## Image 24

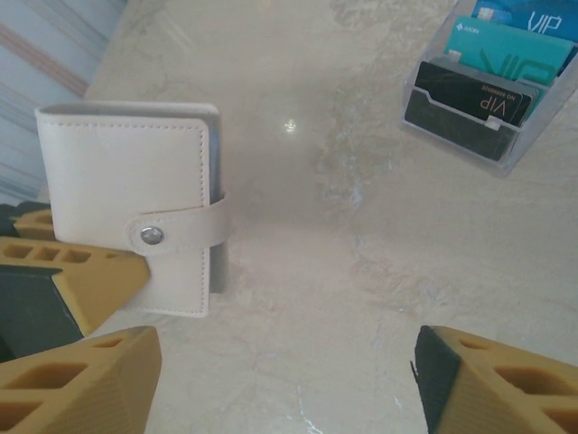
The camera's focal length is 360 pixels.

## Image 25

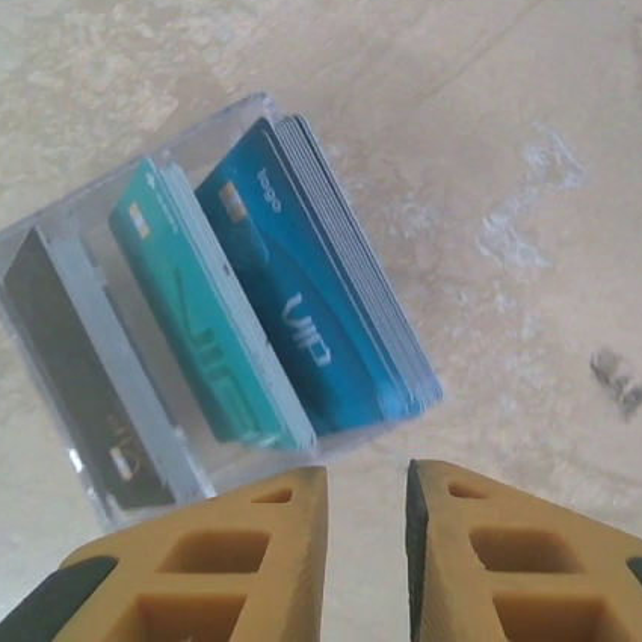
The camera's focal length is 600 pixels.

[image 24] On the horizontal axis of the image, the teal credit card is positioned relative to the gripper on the right.
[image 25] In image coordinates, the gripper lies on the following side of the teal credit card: right.
